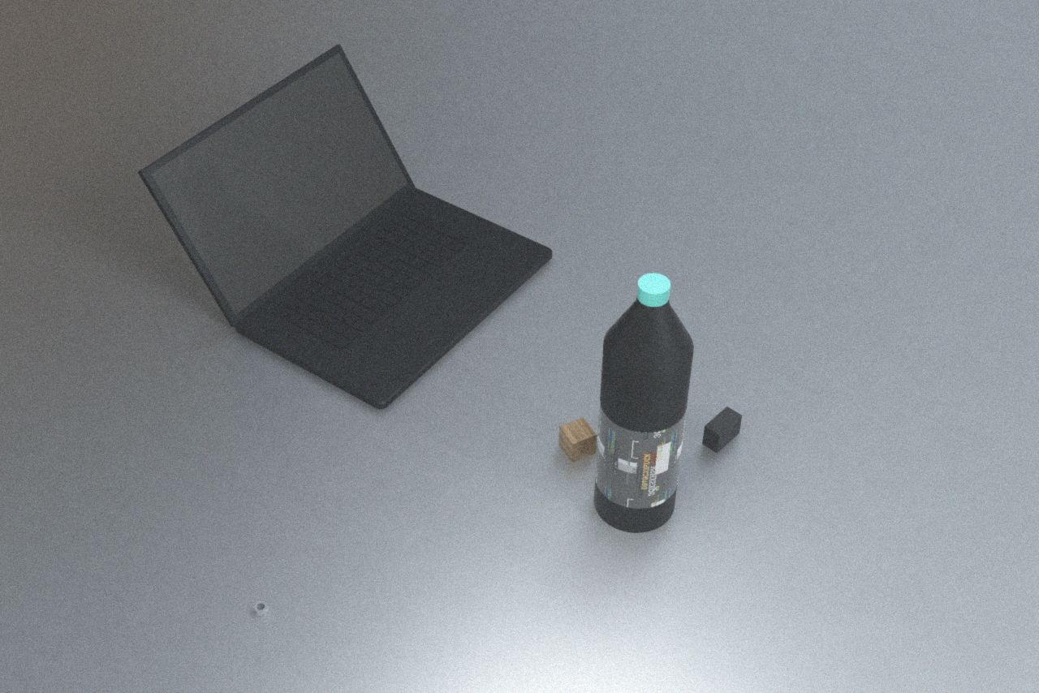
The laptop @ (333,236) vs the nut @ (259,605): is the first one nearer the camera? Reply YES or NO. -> NO
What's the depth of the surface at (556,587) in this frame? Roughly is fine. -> Around 1.4 m.
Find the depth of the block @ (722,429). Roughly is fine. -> Roughly 1.5 m.
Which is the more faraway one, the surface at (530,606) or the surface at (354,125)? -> I'd go with the surface at (354,125).
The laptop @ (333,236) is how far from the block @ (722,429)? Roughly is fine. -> Around 0.6 m.
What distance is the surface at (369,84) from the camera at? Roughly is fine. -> It's about 2.1 m away.
